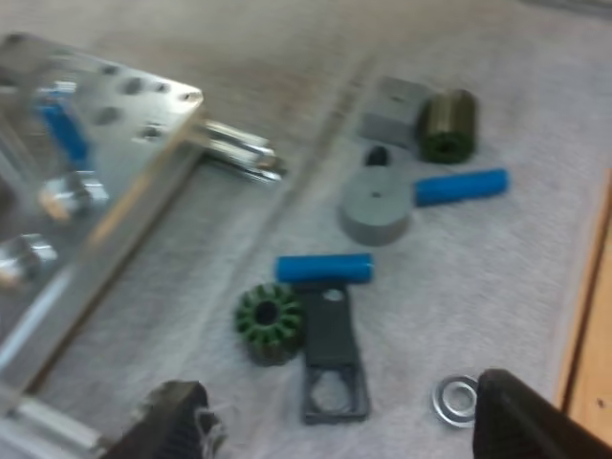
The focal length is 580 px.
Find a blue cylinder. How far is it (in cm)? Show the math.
Location: (354, 268)
Opposite edges: (276, 268), (373, 268)
Size in the image = 373 - 276 = 97 px
Real size ≈ 6.3 cm
Distance from the camera = focal length × real size / size in the image = 580 × 6.3 / 97 = 37.7 cm
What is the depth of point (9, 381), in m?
0.330
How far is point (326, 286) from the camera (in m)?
0.379
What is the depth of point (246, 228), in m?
0.418
